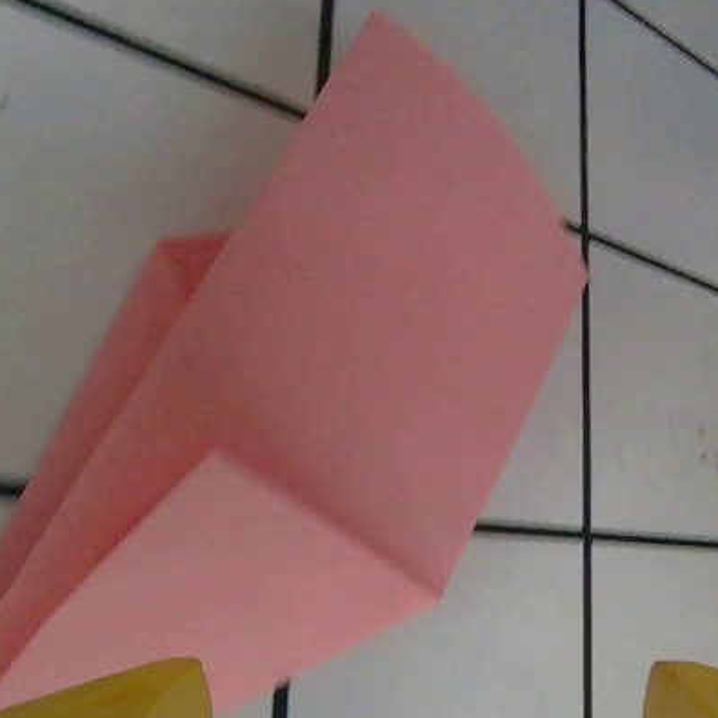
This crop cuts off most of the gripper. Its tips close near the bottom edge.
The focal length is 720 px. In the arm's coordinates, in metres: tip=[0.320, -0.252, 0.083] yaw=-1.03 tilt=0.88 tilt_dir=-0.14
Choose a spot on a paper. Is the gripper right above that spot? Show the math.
Paper: pixel (431, 311)
Where the gripper would land: (214, 646)
Gap right in the picture ~ 0.046 m
Gap up in the picture ~ 0.079 m
Picture right, in the arm's axes = (cos(yaw), sin(yaw)) = (cos(-1.03), sin(-1.03)) = (0.515, -0.857)
Picture up, in the arm's axes = (-sin(yaw), cos(yaw)) = (0.857, 0.515)
Move = gap right * picture right + gap up * picture up = 0.046 * (0.515, -0.857) + 0.079 * (0.857, 0.515) = (0.091, 0.001) m
Target = tip + move = (0.320, -0.252) + (0.091, 0.001) = (0.411, -0.251) m
Length of the move = sqrt(0.091**2 + 0.001**2) = 0.091 m
Lined up (within 0.02 m)? 0.091 >= 0.02, so no
